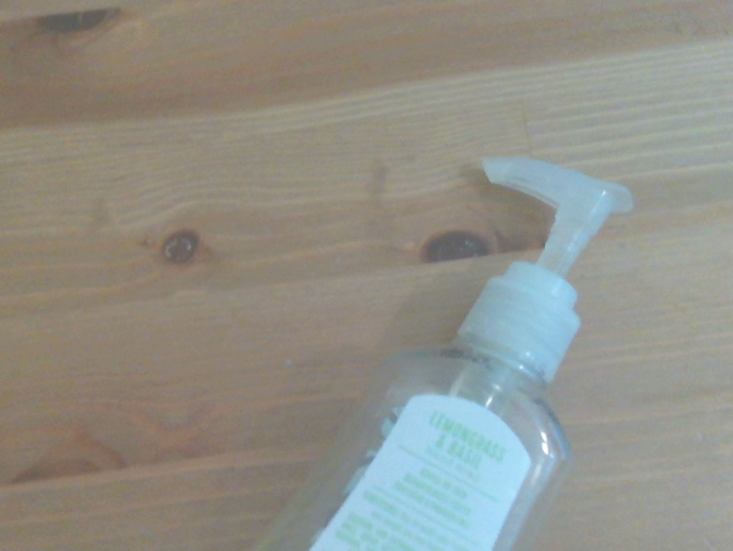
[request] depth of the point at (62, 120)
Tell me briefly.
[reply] About 0.278 m from the camera.
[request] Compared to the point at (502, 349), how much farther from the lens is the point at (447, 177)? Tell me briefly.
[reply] The point at (447, 177) is farther by 0.043 m.
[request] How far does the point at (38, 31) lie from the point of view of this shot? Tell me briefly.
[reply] Estimated at 0.286 m.
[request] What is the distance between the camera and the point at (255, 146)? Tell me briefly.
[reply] I'd say 0.277 m.
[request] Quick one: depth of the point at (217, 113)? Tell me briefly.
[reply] Roughly 0.280 m.
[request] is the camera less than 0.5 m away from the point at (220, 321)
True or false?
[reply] true
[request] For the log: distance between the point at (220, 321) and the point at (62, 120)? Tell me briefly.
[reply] Straight line: 0.083 m.
